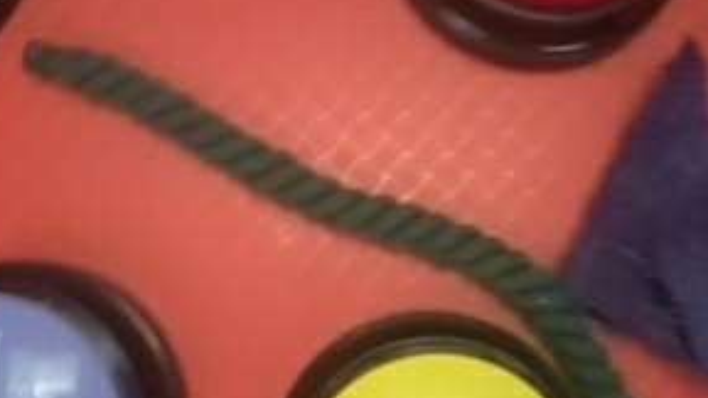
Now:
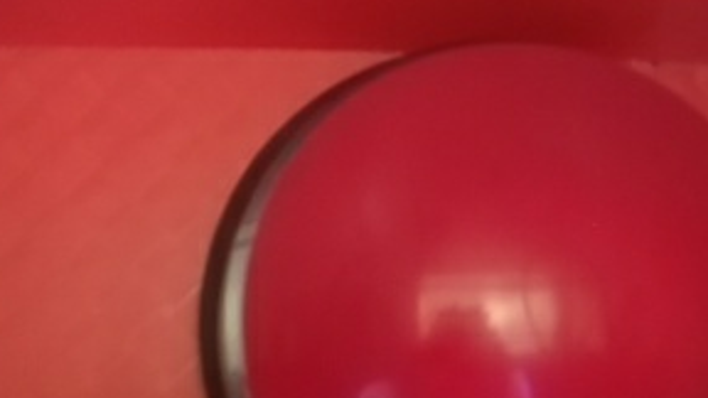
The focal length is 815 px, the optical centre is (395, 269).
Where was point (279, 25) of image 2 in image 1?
out of view
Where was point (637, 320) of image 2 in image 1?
out of view
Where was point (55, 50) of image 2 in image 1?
out of view
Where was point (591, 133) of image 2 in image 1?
out of view
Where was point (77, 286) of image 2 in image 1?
out of view
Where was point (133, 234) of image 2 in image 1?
out of view
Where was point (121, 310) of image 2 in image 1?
out of view
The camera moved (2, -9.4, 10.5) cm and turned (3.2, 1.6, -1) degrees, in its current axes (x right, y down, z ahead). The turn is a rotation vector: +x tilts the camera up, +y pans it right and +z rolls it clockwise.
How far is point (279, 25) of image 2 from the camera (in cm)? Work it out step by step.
Same point in image 1: out of view, so can't triangulate
Depth ≈ 13.4 cm
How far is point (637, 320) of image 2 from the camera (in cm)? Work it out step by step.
Same point in image 1: out of view, so can't triangulate
Depth ≈ 9.4 cm
